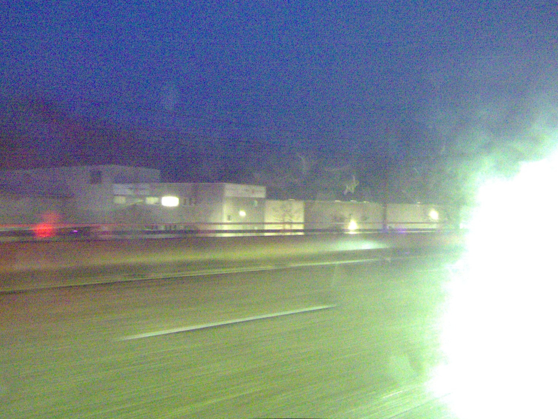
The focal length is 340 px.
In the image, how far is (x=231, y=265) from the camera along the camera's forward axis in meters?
8.27

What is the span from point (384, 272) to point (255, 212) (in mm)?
43555

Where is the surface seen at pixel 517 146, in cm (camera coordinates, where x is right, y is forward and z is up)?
(1606, 2255, 404)

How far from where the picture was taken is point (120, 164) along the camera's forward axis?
5919 cm

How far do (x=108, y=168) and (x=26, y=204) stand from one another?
14.1 meters

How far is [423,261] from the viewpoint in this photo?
9745 millimetres

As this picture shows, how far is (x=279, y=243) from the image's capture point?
9.11 metres

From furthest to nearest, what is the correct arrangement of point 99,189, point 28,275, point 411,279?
1. point 99,189
2. point 411,279
3. point 28,275

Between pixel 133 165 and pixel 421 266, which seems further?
pixel 133 165

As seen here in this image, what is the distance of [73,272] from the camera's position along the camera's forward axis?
22.3 ft

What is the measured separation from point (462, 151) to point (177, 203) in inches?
1455

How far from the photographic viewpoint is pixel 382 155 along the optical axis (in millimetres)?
33807

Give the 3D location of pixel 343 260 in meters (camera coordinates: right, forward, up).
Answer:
(1.89, 9.95, -1.44)

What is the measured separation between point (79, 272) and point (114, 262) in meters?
0.63

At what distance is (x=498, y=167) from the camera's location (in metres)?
23.7

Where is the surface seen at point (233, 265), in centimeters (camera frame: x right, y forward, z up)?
(-108, 828, -129)

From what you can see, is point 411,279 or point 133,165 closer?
point 411,279

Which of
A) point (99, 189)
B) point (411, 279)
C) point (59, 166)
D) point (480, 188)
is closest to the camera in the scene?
point (411, 279)

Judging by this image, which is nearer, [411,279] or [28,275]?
[28,275]

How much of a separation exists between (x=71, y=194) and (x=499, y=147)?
65956 mm

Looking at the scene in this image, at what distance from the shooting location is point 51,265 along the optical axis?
670 cm

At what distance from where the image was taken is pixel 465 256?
36.6 feet

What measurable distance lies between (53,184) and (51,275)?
72333 mm
